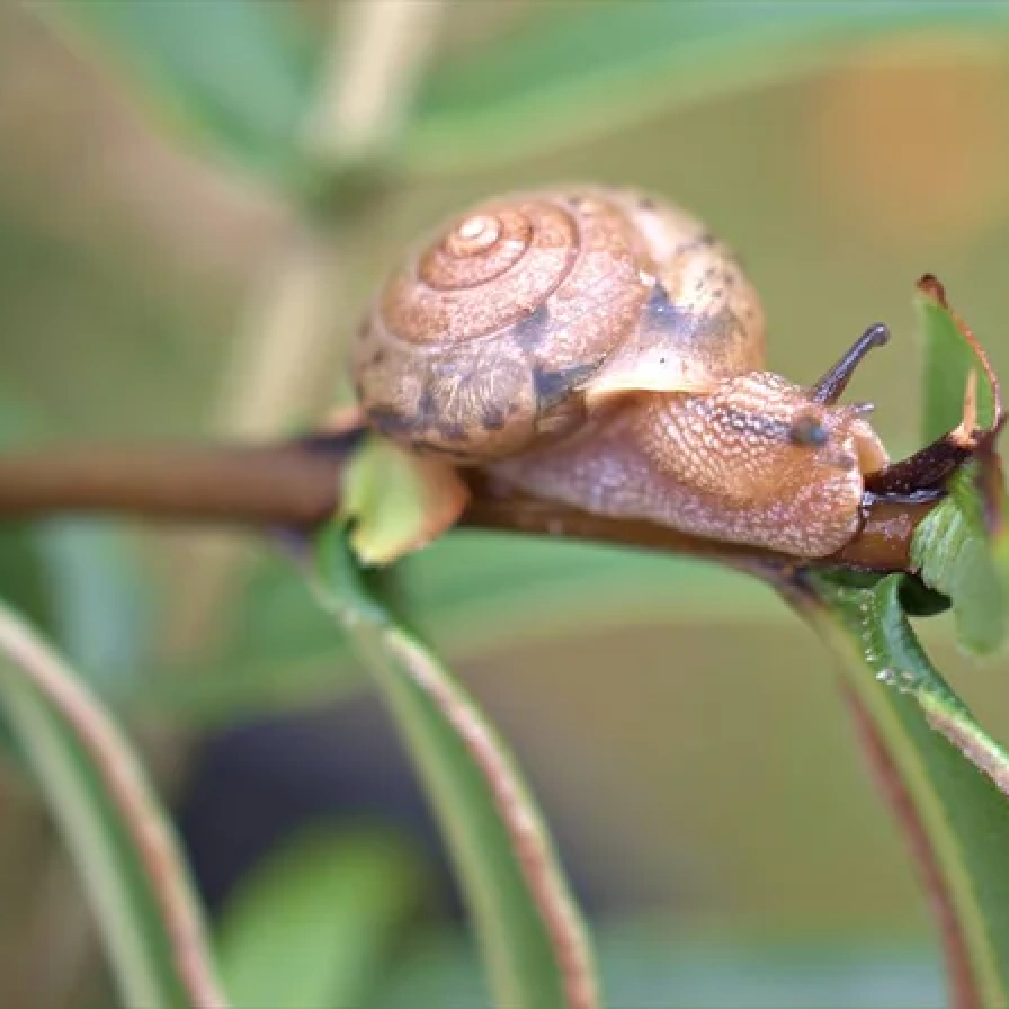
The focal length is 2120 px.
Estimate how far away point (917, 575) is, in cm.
7.2
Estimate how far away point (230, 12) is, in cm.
11.6
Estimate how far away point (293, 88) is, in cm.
11.9
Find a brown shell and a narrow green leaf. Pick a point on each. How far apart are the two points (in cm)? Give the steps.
Brown shell: pixel (550, 318), depth ≈ 8.3 cm
Narrow green leaf: pixel (978, 489), depth ≈ 6.8 cm
Gap across the image ≈ 1.6 cm
Depth gap = 8.3 - 6.8 = 1.5 cm
Total distance = √(gap across the image² + depth gap²) = √(1.6² + 1.5²) = 2.2 cm
